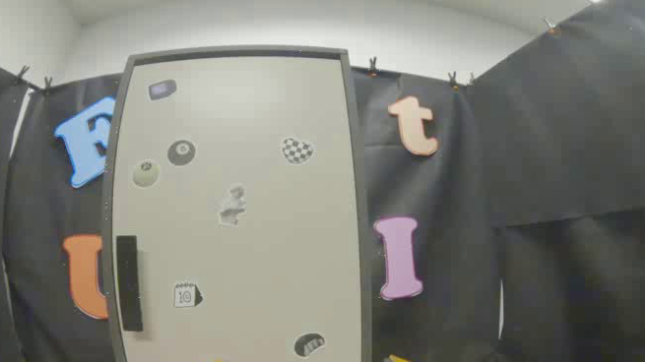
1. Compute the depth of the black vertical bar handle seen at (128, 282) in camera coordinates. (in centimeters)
Around 34.8cm
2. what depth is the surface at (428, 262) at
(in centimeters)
Around 116.0cm
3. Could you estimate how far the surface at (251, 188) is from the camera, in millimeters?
Around 438mm
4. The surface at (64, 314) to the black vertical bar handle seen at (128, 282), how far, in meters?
Around 0.798m
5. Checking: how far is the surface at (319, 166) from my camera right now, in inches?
Around 18.3in
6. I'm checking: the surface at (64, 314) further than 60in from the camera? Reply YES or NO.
NO
